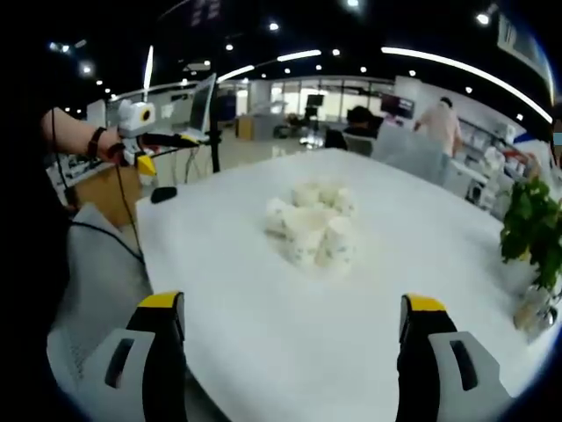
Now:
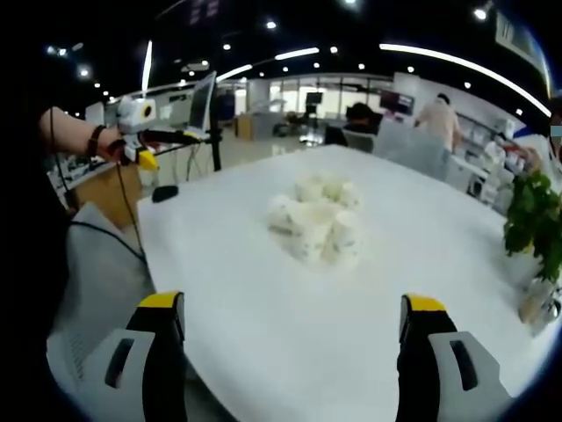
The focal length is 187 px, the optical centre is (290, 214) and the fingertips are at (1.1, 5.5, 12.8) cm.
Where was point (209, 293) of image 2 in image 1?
[205, 294]
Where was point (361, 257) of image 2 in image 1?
[354, 263]
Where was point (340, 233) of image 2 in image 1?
[333, 239]
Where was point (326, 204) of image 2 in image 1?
[321, 209]
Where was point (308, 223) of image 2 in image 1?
[302, 228]
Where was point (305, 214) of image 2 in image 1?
[299, 220]
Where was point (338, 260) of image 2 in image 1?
[331, 266]
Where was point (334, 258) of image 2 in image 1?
[327, 264]
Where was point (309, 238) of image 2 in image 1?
[302, 243]
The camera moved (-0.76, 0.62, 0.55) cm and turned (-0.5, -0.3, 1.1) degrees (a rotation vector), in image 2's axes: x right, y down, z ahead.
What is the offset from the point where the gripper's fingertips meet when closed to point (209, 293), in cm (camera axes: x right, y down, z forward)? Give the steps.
Match in image 1: (205, 294)
Lens distortion: too large to triangulate
Depth by eye ≈ 25.0 cm
Right of the camera ≈ -12.4 cm
Down from the camera ≈ 12.1 cm
Offset = (right, down, depth) − fingertips = (-12.4, 12.1, 25.0) − (1.1, 5.5, 12.8) = (-13.5, 6.6, 12.2) cm
Would closing now pinch that exact spot? no
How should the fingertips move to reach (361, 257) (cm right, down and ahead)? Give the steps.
Match in image 1: (354, 263)
Lens distortion: small
Without the rotation = (354, 263) rotated by (0.5, 0.3, -1.1) degrees = (356, 260)
Disparity in x = 356 − 361 = -5 px, too small to triangulate
Depth by eye ≈ 33.0 cm
Right of the camera ≈ 13.5 cm
Down from the camera ≈ 8.1 cm
Offset = (right, down, depth) − fingertips = (13.5, 8.1, 33.0) − (1.1, 5.5, 12.8) = (12.4, 2.6, 20.2) cm
Would closing now pinch that exact spot? no
